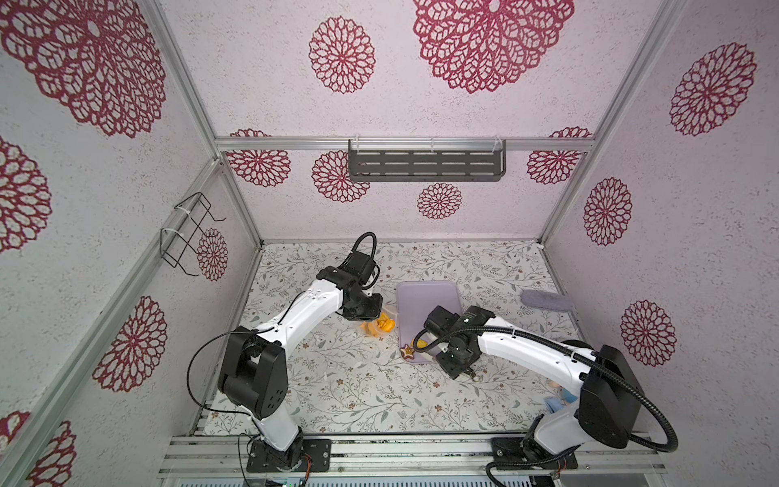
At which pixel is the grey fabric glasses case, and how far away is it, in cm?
(541, 299), 102.0 cm
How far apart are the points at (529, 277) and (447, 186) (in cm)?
45.6
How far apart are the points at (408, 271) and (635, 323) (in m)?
0.69
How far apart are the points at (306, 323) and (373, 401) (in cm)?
42.9
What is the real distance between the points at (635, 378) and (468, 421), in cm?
45.4
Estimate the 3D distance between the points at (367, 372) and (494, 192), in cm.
77.8
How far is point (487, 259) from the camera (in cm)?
118.9
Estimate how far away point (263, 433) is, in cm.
57.1
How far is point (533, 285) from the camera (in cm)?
110.5
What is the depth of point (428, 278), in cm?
112.6
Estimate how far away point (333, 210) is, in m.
1.17
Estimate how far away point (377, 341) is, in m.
0.96
